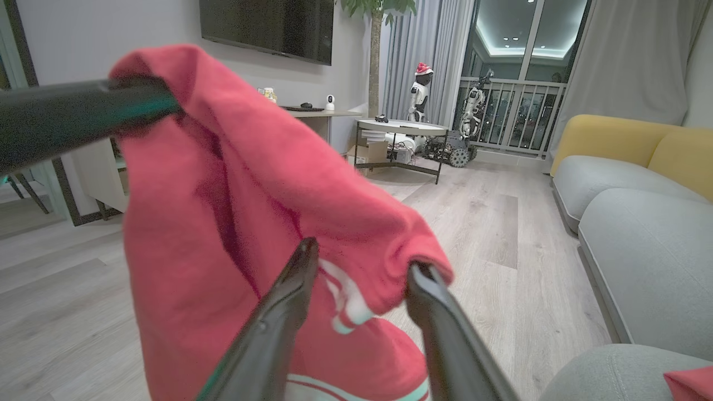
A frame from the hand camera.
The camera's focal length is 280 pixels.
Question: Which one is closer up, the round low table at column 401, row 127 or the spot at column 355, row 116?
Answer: the round low table at column 401, row 127

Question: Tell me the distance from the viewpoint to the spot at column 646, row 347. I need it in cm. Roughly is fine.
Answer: about 41 centimeters

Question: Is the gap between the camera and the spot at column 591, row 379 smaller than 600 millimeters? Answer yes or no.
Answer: yes

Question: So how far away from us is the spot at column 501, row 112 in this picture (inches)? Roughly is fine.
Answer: about 142 inches

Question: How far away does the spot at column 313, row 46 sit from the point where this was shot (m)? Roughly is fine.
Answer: about 2.31 meters

